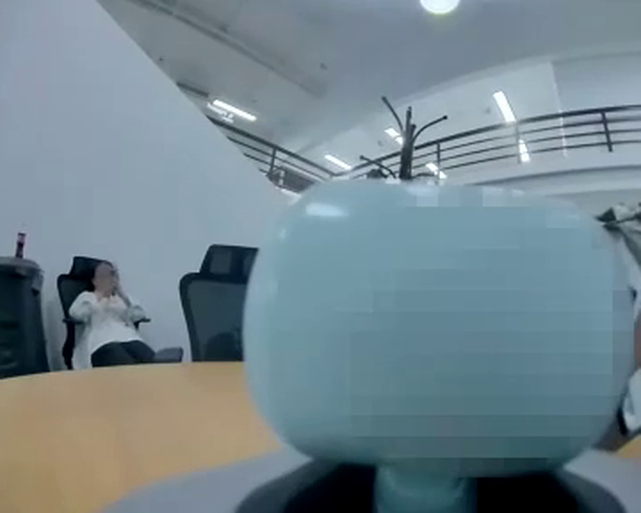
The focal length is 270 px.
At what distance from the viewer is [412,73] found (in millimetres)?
3805

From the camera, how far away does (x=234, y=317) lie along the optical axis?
1219 mm

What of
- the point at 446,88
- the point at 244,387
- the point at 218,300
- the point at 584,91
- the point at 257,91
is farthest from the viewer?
the point at 257,91

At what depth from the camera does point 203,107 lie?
215.14 inches

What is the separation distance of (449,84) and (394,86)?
3.004 feet

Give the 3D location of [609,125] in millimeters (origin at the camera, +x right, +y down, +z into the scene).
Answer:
(3081, -1736, 1811)

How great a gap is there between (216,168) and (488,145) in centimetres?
335.3

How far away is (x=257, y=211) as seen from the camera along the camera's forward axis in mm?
2805

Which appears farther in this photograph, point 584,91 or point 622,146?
point 584,91

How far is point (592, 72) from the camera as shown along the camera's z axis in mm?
1952

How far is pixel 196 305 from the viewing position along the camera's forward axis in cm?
116.1

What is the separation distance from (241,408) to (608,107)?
4.099m

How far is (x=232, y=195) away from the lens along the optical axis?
2632 mm

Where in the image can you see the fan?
[438,325]

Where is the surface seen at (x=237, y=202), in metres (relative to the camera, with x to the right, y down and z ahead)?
(-0.789, -0.514, 2.666)

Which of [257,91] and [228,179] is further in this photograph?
[257,91]

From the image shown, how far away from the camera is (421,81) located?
3.832 metres

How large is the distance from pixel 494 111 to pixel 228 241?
16.384 feet
